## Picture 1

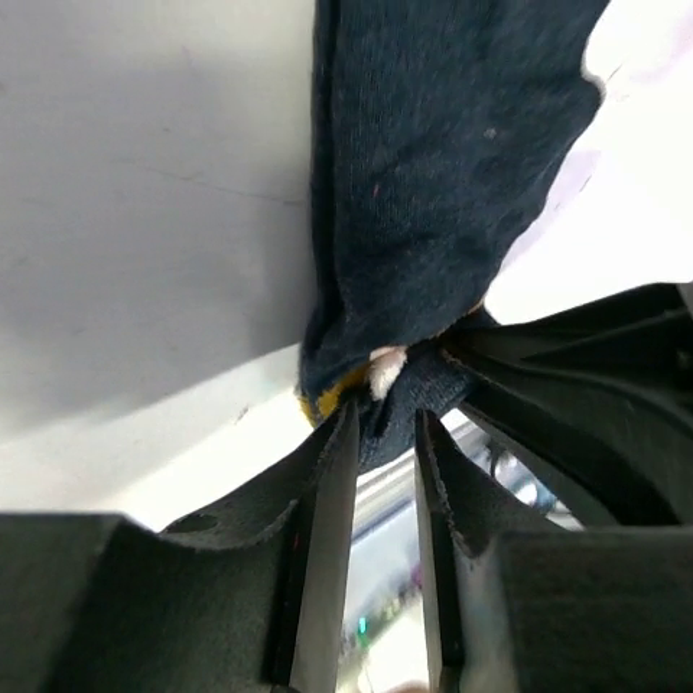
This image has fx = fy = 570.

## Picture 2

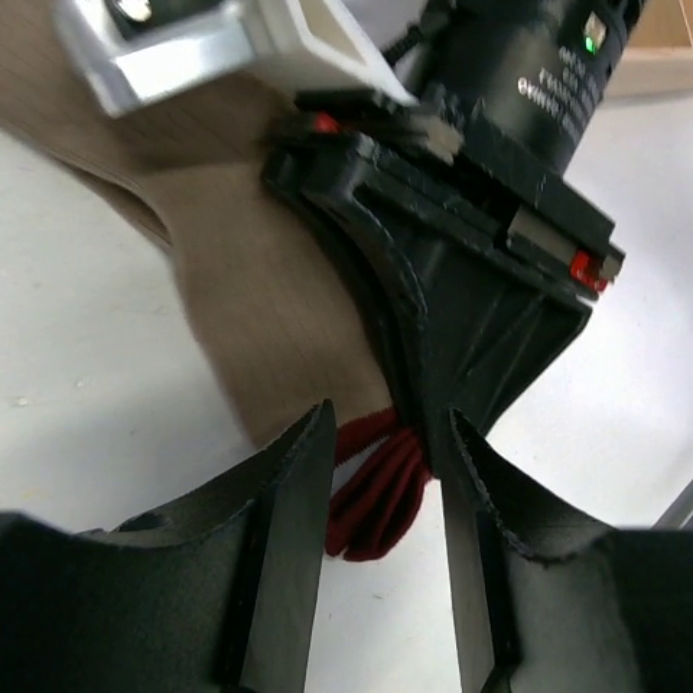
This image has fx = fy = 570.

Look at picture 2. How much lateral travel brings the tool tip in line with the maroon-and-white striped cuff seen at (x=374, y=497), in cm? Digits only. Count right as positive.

-0.5

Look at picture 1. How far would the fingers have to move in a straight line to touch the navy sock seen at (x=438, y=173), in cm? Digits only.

6.3

